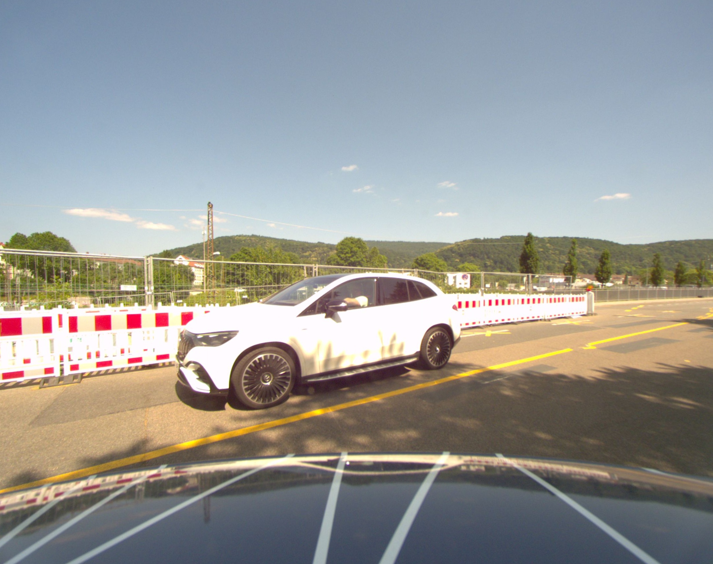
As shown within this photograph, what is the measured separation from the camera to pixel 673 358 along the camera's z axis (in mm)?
7022

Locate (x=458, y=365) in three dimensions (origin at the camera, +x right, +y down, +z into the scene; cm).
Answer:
(183, 151, 545)

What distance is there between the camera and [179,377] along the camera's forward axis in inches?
132

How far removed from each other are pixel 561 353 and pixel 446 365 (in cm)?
388

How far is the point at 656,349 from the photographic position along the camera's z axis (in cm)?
782

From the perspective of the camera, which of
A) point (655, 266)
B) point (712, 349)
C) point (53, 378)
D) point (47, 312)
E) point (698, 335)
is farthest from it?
point (655, 266)

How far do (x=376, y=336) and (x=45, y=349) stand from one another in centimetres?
504

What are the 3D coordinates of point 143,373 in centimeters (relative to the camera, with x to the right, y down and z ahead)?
(-363, 154, 486)

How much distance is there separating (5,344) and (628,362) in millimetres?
10974

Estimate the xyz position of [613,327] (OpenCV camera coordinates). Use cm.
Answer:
(963, 174, 1167)

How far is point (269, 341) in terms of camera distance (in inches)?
136

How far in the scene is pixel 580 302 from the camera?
14633 millimetres

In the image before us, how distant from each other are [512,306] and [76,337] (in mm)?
12478

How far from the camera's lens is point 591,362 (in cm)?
652

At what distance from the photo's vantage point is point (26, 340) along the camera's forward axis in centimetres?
394

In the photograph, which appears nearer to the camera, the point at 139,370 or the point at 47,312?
the point at 139,370

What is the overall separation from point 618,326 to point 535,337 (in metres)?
5.56

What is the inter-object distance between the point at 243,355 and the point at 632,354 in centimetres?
874

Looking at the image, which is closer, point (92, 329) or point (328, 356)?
point (328, 356)

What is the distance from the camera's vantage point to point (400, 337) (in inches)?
182

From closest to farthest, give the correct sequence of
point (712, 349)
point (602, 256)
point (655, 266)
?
point (712, 349) → point (602, 256) → point (655, 266)

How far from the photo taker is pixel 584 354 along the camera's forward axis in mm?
7239
